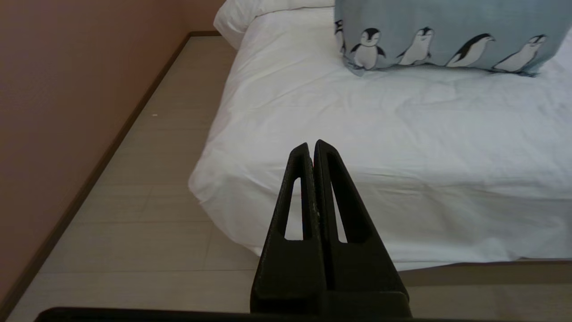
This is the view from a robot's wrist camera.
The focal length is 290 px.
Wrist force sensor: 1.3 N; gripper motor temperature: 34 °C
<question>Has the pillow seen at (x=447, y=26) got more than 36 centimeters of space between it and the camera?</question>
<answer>Yes</answer>
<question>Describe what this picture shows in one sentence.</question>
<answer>A black gripper points toward a neatly covered bed with a patterned cushion on it, next to a reddish-brown wall and a pale floor.</answer>
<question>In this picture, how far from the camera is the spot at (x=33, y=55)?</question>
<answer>103.6 centimeters</answer>
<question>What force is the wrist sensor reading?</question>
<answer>1.3 N</answer>
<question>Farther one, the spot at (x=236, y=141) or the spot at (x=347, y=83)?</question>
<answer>The spot at (x=347, y=83)</answer>
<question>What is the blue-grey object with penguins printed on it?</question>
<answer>A pillow</answer>
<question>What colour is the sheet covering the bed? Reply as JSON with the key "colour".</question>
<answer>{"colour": "white"}</answer>
